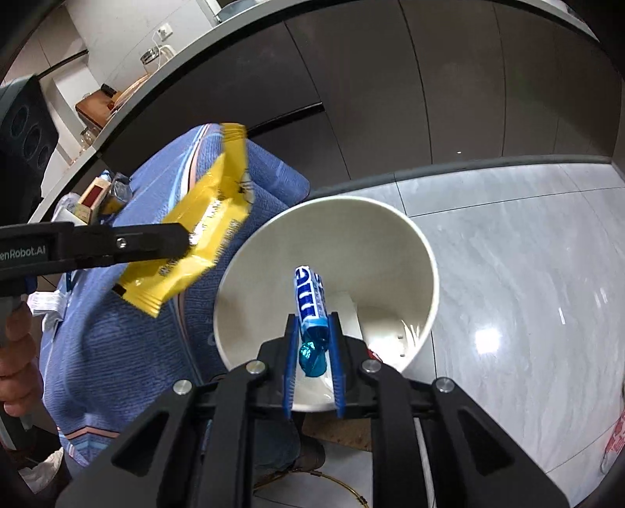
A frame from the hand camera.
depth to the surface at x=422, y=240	6.7in.
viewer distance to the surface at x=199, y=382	6.9in.
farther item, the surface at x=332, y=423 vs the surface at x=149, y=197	The surface at x=332, y=423.
